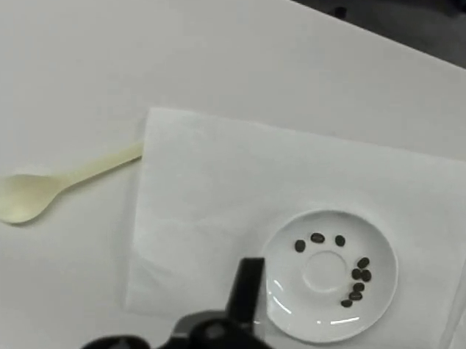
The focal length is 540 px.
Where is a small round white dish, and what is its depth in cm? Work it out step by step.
Location: (331, 262)
Opposite edges: (328, 210), (334, 341)
Size in pixels = √((334 − 328)² + (341 − 210)²) = 131 px
Real size ≈ 11.6 cm
Depth = focal length × real size / size in pixels = 540 × 11.6 / 131 = 47.8 cm
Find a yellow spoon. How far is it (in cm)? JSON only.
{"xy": [21, 194], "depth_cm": 42.0}
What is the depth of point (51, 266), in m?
0.44
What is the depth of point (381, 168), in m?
0.44
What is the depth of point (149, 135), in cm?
41.5
